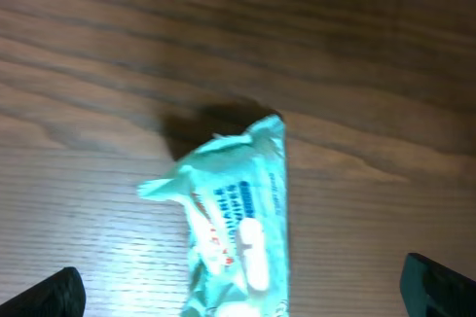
How far must I translate sideways so my jaws align with the packet? Tell me briefly. -> I'd say 0.4 cm to the left.
Tell me the along-axis distance from the gripper's tips to the packet. Tell me briefly. -> Still 4.8 cm.
